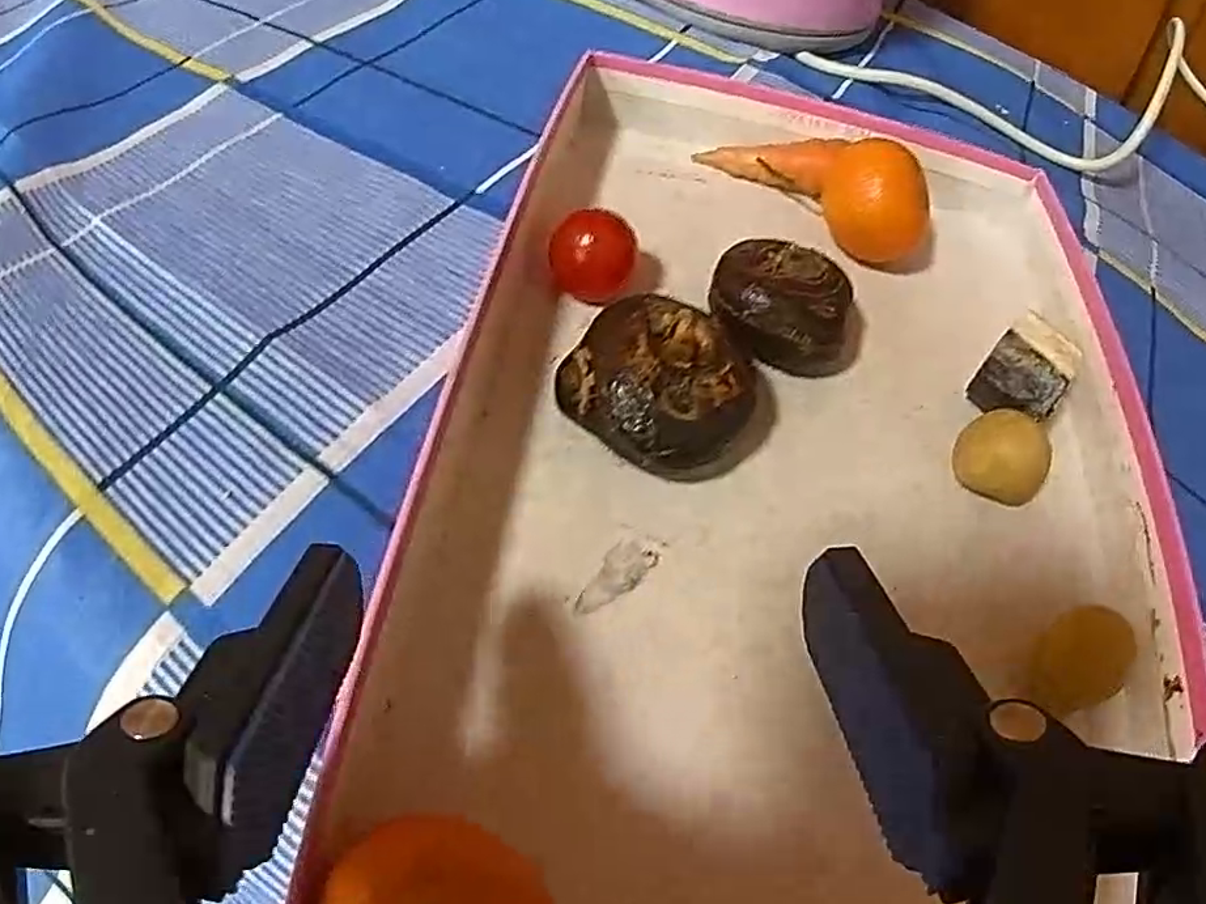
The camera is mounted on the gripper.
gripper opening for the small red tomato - 0.9 inches.
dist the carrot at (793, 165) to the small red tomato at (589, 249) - 3.9 inches.
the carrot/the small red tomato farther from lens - The carrot.
